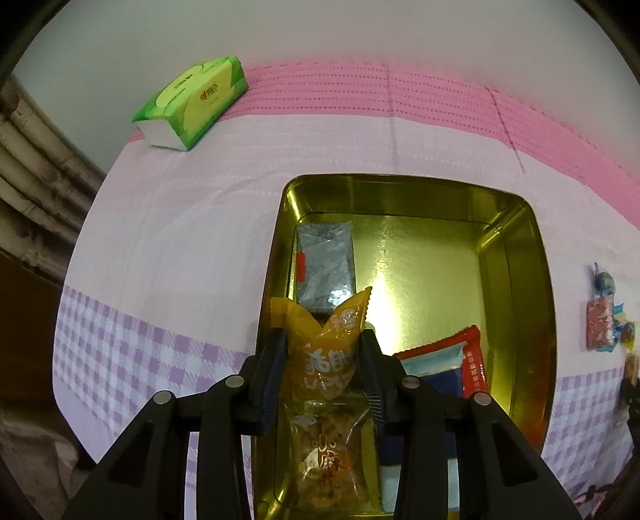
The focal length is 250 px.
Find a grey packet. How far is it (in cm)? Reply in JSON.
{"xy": [326, 260], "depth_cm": 14.8}
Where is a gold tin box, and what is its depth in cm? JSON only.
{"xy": [516, 256], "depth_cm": 14.6}
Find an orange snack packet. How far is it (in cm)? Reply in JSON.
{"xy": [326, 360], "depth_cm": 11.1}
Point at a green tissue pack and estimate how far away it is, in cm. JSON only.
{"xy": [196, 100], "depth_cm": 20.7}
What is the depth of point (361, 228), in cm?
18.2
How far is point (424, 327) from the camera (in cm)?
15.5
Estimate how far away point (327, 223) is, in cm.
15.7
